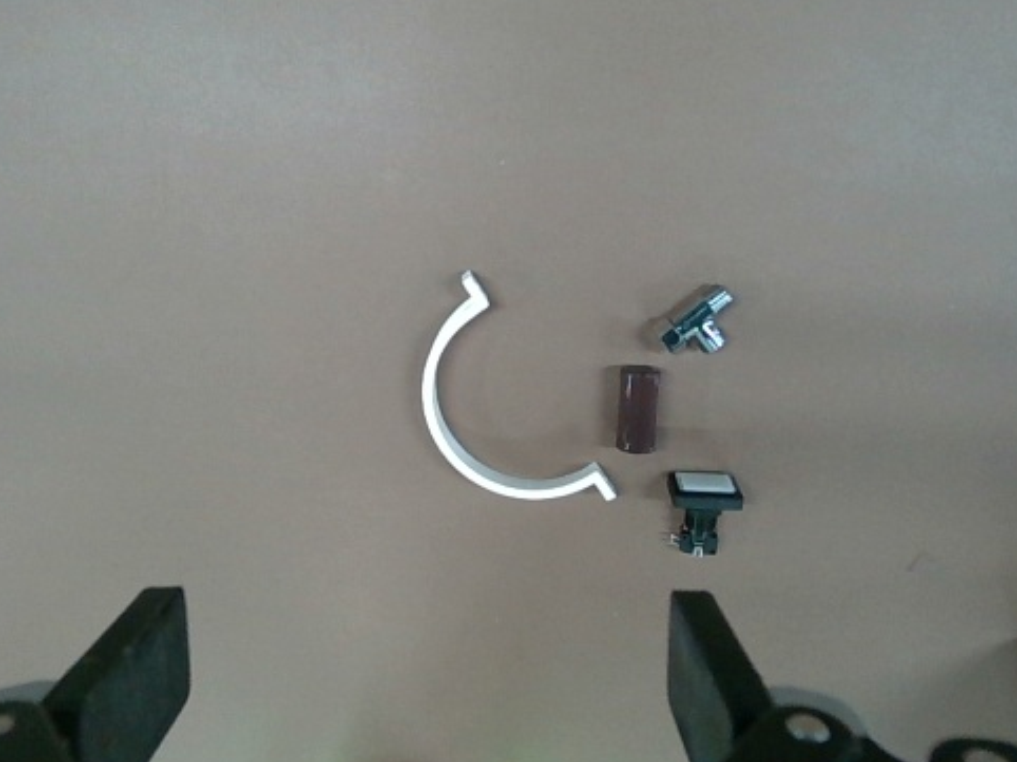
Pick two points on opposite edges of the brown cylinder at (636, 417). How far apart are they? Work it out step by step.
Physical span ≈ 6.4 cm
Endpoints: (634, 453), (641, 366)
Span in the image = √((641 − 634)² + (453 − 366)²) = 87 px
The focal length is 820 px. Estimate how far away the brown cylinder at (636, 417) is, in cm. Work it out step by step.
Distance = focal length × physical span ÷ span in the image = 820 × 6.4 ÷ 87 = 60.3 cm
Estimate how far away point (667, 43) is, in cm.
56.8
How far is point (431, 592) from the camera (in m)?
0.65
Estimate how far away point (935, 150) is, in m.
0.57
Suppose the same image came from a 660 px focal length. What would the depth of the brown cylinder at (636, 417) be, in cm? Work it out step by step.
Distance = focal length × physical span ÷ span in the image = 660 × 6.4 ÷ 87 = 48.6 cm
